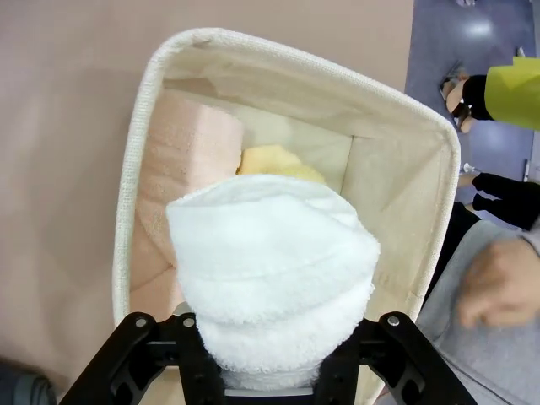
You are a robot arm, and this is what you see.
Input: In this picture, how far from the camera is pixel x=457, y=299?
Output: 415mm
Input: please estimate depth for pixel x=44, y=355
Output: 245mm
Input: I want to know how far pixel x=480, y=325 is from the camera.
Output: 359mm
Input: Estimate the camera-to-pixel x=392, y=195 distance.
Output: 261mm
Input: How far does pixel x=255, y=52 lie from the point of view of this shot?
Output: 141mm
